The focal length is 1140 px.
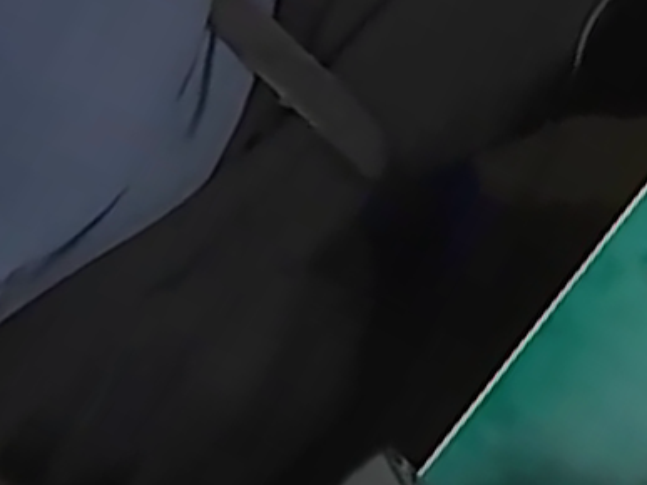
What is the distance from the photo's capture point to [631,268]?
0.386 meters

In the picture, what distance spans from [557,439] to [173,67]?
0.243 metres

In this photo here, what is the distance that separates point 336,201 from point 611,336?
0.725 feet

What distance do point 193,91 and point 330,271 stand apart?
0.383ft

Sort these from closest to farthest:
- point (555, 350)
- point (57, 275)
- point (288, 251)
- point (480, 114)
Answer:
point (555, 350) < point (57, 275) < point (288, 251) < point (480, 114)

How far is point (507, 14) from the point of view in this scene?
0.616 meters

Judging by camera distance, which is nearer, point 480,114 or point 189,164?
point 189,164

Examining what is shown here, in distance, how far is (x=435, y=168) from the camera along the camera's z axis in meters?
0.657

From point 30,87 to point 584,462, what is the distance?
0.224 m

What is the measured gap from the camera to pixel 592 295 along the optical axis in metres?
0.385

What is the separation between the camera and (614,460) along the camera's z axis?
0.373m

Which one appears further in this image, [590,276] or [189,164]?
[189,164]

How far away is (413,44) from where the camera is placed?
0.621 m

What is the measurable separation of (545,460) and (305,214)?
0.232 meters

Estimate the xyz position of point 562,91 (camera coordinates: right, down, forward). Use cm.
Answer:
(14.2, -9.0, 66.3)

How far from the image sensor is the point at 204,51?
53.2 centimetres

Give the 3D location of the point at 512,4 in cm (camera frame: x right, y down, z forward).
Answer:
(10.3, -13.0, 61.4)

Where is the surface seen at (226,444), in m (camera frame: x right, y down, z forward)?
(-0.045, 0.095, 0.546)

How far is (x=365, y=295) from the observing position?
601 millimetres

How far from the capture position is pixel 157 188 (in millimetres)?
525

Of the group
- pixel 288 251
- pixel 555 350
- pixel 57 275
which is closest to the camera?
pixel 555 350

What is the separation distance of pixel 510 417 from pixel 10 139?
19.0 cm

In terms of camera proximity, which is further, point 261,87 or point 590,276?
point 261,87
